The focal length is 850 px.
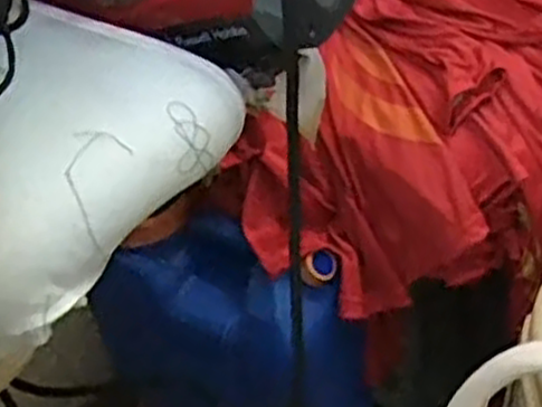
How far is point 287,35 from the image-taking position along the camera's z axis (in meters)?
0.55

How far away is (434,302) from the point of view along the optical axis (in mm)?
968

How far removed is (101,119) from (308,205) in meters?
0.44

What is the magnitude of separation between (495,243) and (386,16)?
26.8cm

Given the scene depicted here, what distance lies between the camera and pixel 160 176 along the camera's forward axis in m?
0.51

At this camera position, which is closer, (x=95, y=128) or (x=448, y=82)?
(x=95, y=128)

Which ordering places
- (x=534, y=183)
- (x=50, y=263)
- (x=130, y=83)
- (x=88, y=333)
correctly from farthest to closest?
1. (x=88, y=333)
2. (x=534, y=183)
3. (x=130, y=83)
4. (x=50, y=263)

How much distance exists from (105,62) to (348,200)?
1.318 feet

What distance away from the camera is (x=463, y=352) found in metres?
1.08

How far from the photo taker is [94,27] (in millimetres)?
597

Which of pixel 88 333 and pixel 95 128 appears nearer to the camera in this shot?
pixel 95 128

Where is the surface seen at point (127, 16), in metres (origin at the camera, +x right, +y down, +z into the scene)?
(-0.104, -0.137, 0.618)

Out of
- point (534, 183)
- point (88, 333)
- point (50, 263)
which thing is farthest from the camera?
point (88, 333)

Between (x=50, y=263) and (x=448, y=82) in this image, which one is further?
(x=448, y=82)

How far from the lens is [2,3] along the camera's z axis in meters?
0.60

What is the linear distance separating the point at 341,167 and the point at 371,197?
0.04m

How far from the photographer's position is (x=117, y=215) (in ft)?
1.60

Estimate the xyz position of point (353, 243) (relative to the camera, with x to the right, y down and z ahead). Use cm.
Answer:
(8.9, 4.3, 91.7)

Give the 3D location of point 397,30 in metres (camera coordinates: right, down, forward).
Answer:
(0.135, -0.185, 0.891)

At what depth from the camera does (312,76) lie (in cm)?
68.6

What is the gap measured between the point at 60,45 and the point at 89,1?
9.2 centimetres

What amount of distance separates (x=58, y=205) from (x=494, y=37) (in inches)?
21.83

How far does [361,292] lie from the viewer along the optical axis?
91.1cm
